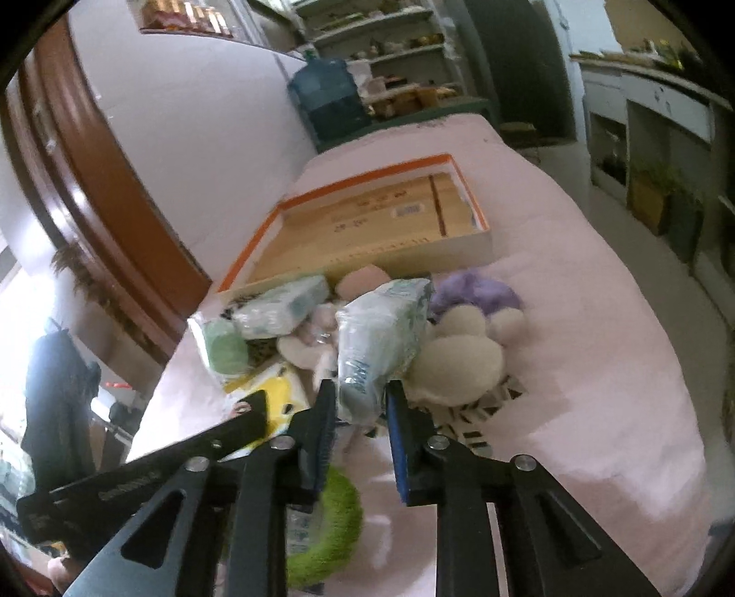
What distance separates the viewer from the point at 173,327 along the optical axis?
1.236 feet

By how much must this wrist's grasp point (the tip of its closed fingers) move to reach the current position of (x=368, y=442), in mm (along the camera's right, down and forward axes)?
(2, 42, 31)

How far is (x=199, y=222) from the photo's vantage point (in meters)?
0.412

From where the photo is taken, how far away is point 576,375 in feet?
0.440

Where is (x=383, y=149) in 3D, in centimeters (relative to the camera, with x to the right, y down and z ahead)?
(5.0, -40.0, 60.5)

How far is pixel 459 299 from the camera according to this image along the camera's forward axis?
17.1 centimetres

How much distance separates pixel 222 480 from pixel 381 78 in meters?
1.827

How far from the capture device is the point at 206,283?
0.411 meters

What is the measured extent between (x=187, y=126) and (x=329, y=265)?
46.3 cm

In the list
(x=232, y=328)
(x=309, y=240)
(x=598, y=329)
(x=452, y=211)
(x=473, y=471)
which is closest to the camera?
(x=473, y=471)

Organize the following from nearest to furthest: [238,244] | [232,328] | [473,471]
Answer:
[473,471] → [232,328] → [238,244]

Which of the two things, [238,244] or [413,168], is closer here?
[413,168]

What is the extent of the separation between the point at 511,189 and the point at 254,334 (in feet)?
1.096

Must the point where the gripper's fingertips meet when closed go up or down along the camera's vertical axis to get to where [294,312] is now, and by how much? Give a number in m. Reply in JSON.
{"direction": "up", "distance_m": 0.037}

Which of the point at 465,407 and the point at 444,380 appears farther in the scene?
the point at 465,407

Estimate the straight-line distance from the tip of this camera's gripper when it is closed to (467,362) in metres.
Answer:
0.053

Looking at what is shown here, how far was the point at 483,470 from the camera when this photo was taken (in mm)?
68

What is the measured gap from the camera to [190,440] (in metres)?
0.114

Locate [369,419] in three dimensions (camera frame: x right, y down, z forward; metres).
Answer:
(0.003, 0.045, 0.116)

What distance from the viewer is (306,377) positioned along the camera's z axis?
7.90 inches

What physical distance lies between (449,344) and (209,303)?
0.356 metres

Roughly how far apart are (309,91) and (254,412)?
1306 millimetres

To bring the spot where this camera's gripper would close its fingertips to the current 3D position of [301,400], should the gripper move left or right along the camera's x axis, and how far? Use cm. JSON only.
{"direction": "left", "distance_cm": 4.3}

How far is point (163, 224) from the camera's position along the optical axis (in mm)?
334

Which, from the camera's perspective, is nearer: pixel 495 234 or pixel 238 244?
pixel 495 234

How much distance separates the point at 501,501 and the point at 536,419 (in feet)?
0.293

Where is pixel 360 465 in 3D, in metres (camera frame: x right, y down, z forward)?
(-0.001, 0.090, 0.151)
